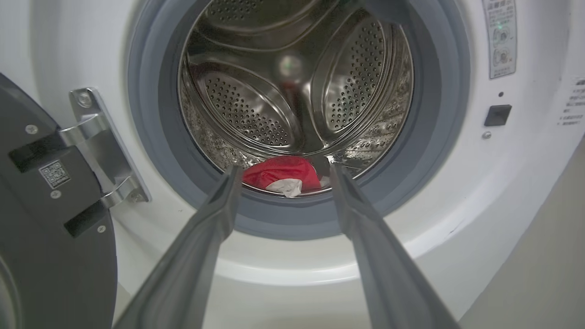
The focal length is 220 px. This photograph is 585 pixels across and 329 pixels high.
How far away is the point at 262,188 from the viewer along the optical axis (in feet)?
1.366

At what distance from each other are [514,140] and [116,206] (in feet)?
1.546

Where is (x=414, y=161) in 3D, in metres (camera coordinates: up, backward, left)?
(-0.005, -0.266, -0.146)

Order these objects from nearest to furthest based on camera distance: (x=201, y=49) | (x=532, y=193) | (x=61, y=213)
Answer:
(x=61, y=213), (x=532, y=193), (x=201, y=49)

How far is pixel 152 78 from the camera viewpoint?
21.1 cm

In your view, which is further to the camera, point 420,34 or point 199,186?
point 199,186

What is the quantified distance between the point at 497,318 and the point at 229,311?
57.6cm

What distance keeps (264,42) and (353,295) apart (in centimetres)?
55.8

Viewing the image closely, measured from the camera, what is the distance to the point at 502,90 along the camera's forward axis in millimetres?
214

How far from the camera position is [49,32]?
18.1cm

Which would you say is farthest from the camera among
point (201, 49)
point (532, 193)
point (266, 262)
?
point (201, 49)

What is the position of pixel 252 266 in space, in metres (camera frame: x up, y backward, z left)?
(-0.171, -0.354, 0.062)

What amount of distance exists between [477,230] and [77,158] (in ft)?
1.544

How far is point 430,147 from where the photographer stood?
0.810ft

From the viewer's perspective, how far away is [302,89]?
595mm

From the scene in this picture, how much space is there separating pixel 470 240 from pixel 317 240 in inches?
8.30

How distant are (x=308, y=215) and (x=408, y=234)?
0.483 ft

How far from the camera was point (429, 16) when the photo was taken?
0.593ft

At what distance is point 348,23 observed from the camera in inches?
20.73

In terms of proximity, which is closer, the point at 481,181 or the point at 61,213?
the point at 61,213

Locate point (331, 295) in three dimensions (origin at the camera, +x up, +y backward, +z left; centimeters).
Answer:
(-23.1, -37.2, -6.7)

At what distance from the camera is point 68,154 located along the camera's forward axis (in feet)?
0.657

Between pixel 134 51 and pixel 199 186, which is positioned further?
pixel 199 186
